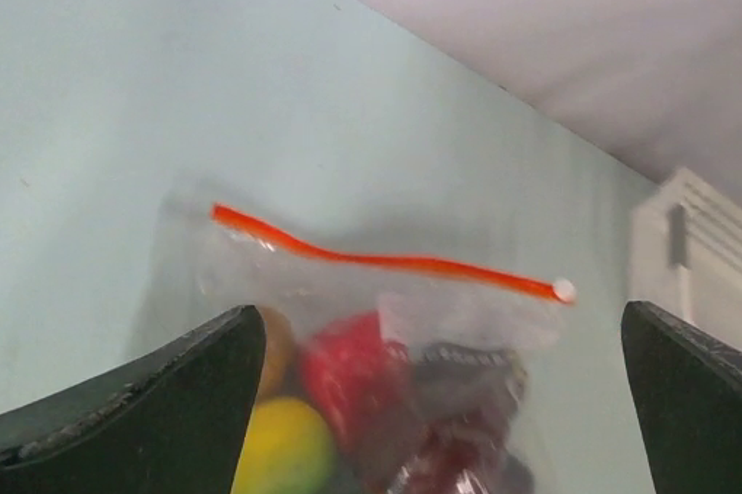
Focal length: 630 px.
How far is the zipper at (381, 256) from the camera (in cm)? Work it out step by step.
Real size ~ 26.1 cm
Endpoints: (212, 219), (573, 299)
Size in the image = sqrt((573 - 212)**2 + (299 - 219)**2) = 370 px
Distance = focal length * real size / size in the image = 630 * 26.1 / 370 = 44.4 cm
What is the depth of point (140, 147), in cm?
41.6
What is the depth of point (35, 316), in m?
0.34
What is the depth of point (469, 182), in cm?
58.0
